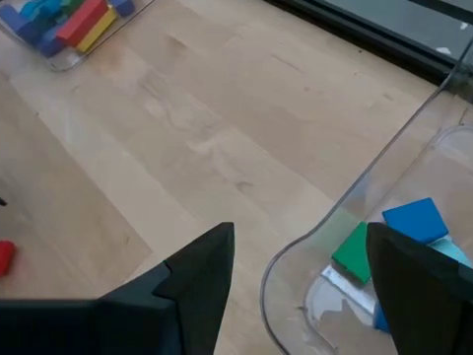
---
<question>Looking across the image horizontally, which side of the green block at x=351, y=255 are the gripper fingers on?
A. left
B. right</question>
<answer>A</answer>
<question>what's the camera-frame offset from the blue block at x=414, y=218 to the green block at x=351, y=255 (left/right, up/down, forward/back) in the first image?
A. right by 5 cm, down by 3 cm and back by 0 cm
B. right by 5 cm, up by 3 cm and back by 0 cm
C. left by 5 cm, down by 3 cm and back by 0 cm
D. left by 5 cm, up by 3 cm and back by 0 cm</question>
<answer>C</answer>
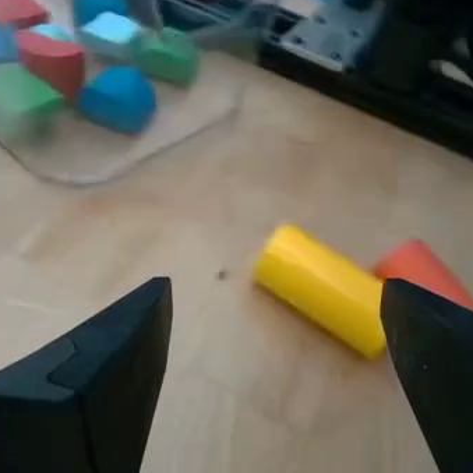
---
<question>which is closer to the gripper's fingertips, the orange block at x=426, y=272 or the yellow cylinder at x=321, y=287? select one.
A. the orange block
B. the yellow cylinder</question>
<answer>B</answer>
